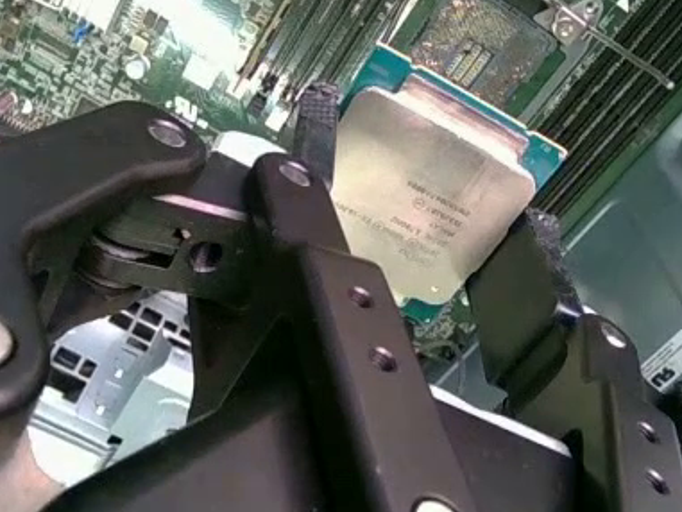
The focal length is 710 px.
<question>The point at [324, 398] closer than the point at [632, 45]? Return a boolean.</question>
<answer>True</answer>
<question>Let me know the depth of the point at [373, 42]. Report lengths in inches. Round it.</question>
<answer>12 inches</answer>
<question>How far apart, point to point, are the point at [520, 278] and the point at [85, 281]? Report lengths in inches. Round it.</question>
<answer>3 inches</answer>
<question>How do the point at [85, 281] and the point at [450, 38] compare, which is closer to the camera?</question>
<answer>The point at [85, 281]</answer>
